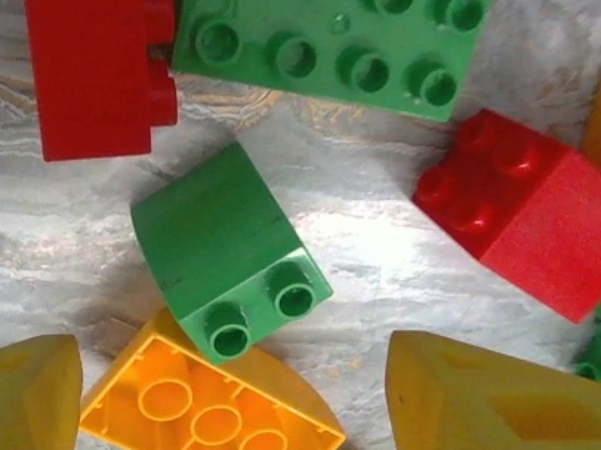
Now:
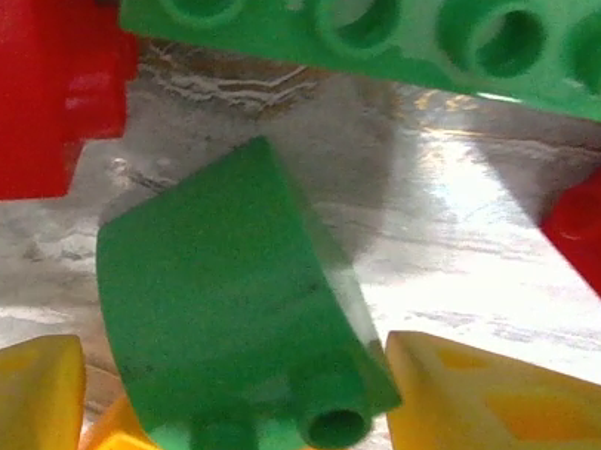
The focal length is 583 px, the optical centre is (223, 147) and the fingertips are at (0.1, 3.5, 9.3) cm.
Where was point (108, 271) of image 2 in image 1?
[145, 227]
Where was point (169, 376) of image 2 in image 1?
[191, 283]
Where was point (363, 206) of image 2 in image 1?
[299, 187]
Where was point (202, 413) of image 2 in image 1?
[213, 303]
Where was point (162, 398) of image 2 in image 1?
[187, 297]
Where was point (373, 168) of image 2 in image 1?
[305, 162]
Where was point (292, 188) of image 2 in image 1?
[257, 172]
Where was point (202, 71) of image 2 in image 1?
[200, 102]
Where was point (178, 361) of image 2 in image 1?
[196, 273]
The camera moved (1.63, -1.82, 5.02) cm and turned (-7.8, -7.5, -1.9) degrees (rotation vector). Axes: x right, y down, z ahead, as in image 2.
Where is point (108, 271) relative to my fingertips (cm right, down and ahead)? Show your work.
Same point in image 1: (145, 227)
Lens distortion: small
Without the rotation = (145, 227) rotated by (7.8, 7.5, 1.9) degrees = (221, 145)
Parallax in y = 145 - 271 = -126 px
Pixels from centre = 145 - 147 = -2 px
Depth = (focal length * move down - pixels from centre * move ahead) / parallax = (583 * (-1.82) - (-2) * 5.02) / (-126) = (-1061.06 - (-10.04)) / (-126) = -1051.02 / (-126) = 8.3 cm
Right of the camera = (x - centre x) * depth / focal length = (108 - 223) * 8.3 / 583 = -1.6 cm
Down from the camera = (y - centre y) * depth / focal length = (271 - 147) * 8.3 / 583 = 1.8 cm
Offset = (right, down, depth) - fingertips = (-1.6, 1.8, 8.3) - (0.1, 3.5, 9.3) = (-1.7, -1.7, -1.0) cm
Between the fingers? no
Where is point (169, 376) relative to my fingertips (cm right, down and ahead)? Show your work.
Same point in image 1: (191, 283)
Lens distortion: small
Without the rotation = (191, 283) rotated by (7.8, 7.5, 1.9) degrees = (264, 202)
Parallax in y = 202 - 376 = -174 px
Pixels from centre = 202 - 147 = 55 px
Depth = (focal length * move down - pixels from centre * move ahead) / parallax = (583 * (-1.82) - 55 * 5.02) / (-174) = (-1061.06 - 276.1) / (-174) = -1337.16 / (-174) = 7.7 cm
Right of the camera = (x - centre x) * depth / focal length = (169 - 223) * 7.7 / 583 = -0.7 cm
Down from the camera = (y - centre y) * depth / focal length = (376 - 147) * 7.7 / 583 = 3.0 cm
Offset = (right, down, depth) - fingertips = (-0.7, 3.0, 7.7) - (0.1, 3.5, 9.3) = (-0.8, -0.5, -1.6) cm
Between the fingers? maybe
